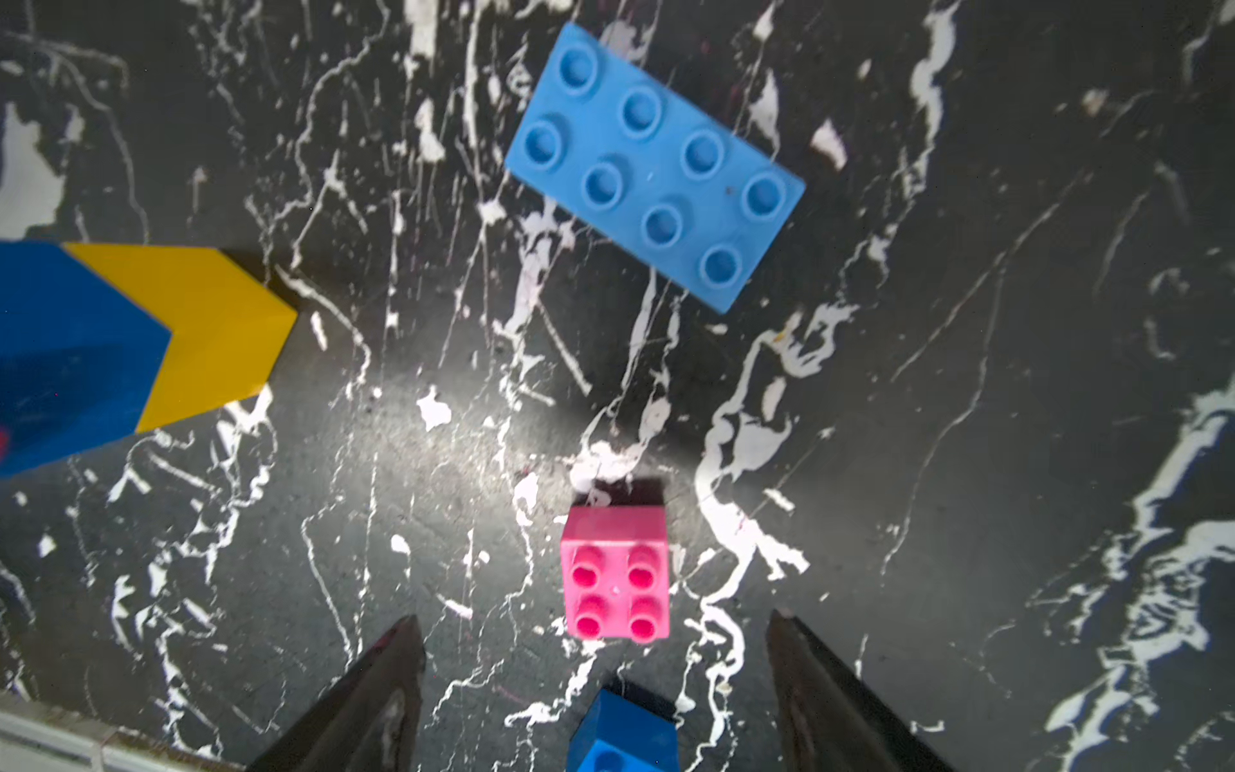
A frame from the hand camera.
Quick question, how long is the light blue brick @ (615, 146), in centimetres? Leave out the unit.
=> 6.3
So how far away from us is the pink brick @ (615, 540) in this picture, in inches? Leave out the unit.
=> 4.9
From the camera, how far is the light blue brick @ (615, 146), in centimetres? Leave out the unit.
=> 9.9
